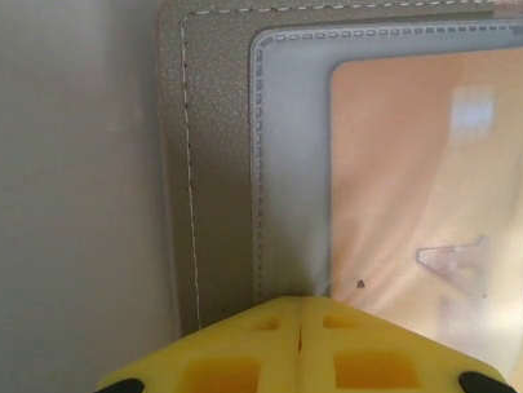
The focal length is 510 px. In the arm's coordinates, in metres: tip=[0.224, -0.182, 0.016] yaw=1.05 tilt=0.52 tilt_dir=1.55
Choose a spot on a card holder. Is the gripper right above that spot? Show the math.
Card holder: pixel (217, 146)
Where the gripper would land: (298, 318)
Offset right in the image ≈ -0.016 m
Offset up in the image ≈ 0.036 m
Image right, in the arm's axes = (cos(yaw), sin(yaw)) = (cos(1.05), sin(1.05)) = (0.498, 0.867)
Image up, in the arm's axes = (-sin(yaw), cos(yaw)) = (-0.867, 0.498)
Move = offset right × image right + offset up × image up = -0.016 × (0.498, 0.867) + 0.036 × (-0.867, 0.498) = (-0.039, 0.004) m
New position = tip + move = (0.224, -0.182) + (-0.039, 0.004) = (0.185, -0.178) m
Length of the move = √((-0.039)² + 0.004²) = 0.039 m
Lined up (within 0.02 m)? 0.039 ≥ 0.02, so no
